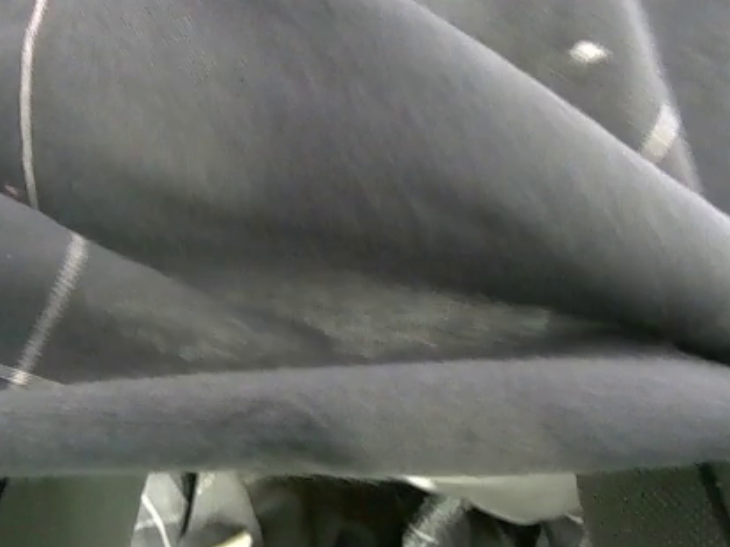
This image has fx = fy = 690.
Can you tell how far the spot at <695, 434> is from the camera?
roughly 7.1 cm
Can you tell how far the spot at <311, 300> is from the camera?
roughly 8.9 cm
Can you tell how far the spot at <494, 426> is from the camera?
roughly 7.3 cm
